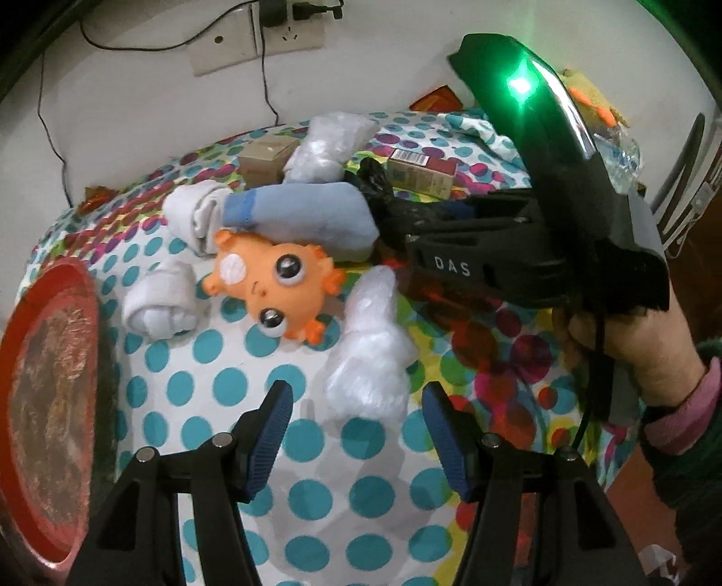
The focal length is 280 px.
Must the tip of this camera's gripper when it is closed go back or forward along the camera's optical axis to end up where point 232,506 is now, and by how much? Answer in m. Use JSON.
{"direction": "back", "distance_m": 0.081}

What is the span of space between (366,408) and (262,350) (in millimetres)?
80

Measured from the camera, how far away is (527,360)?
0.158m

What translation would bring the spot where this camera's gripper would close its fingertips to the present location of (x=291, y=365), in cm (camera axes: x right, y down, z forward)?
(-3.9, -0.2, 3.1)

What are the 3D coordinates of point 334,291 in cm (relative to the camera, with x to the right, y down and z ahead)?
(-1.2, -1.0, 14.9)

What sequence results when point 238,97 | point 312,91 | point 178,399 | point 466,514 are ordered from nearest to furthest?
point 466,514, point 178,399, point 238,97, point 312,91

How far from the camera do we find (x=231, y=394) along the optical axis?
0.151 meters

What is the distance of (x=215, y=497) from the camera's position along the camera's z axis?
5.0cm

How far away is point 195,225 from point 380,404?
17.9cm

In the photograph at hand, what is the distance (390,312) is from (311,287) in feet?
0.139

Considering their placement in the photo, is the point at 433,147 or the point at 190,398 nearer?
the point at 190,398

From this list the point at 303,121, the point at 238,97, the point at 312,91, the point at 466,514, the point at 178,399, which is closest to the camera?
the point at 466,514

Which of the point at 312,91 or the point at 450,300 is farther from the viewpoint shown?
the point at 312,91

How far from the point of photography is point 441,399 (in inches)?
3.93

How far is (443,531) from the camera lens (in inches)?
4.37

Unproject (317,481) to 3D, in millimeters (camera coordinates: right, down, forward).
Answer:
(-21, 92, 128)

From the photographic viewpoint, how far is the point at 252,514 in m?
0.116

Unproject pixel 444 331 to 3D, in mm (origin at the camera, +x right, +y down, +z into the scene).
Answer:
(56, 13, 171)

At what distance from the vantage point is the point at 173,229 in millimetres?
188

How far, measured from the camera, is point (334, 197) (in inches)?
6.54

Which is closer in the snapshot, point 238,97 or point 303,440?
point 303,440

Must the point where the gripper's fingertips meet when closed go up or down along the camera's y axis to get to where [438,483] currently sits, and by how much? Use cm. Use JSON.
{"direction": "down", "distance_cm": 6.0}

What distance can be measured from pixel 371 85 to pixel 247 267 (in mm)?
347

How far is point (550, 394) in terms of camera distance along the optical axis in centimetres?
14.5

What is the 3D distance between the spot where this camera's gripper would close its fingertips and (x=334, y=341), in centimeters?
4.4

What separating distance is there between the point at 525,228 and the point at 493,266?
2.5 cm

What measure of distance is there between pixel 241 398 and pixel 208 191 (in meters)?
0.150
